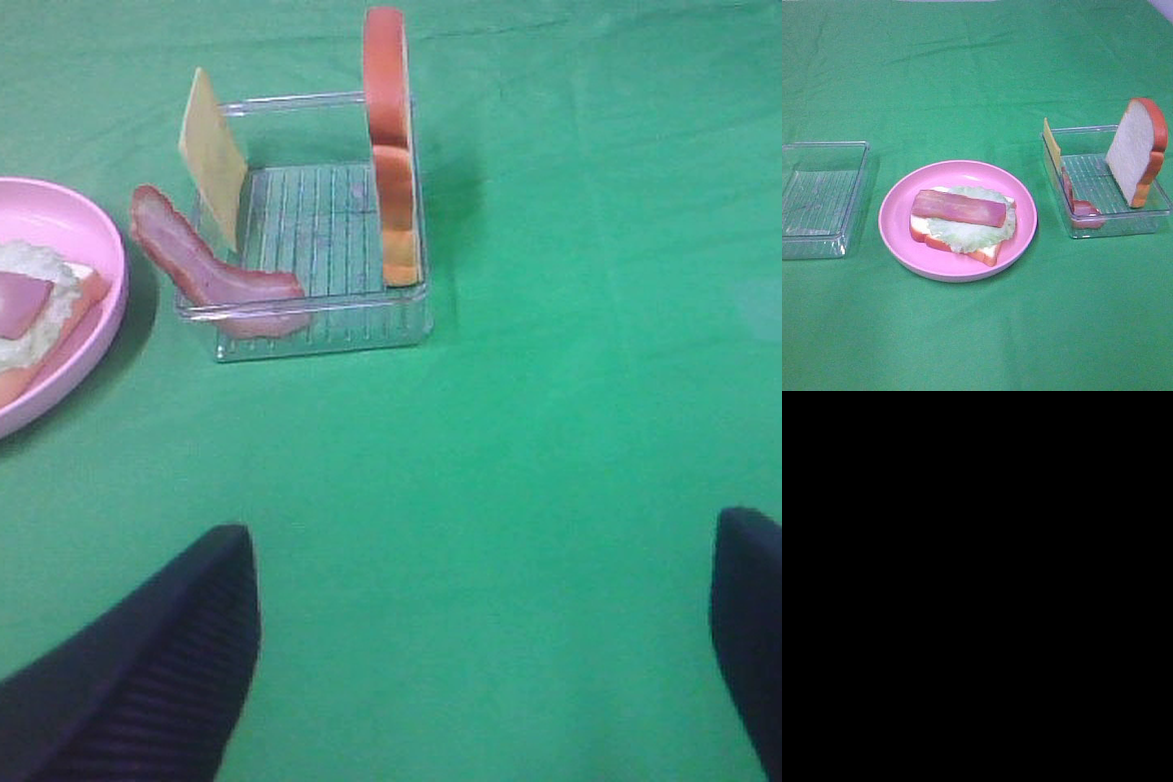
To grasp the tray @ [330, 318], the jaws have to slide left.
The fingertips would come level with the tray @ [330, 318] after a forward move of 32.8 cm.
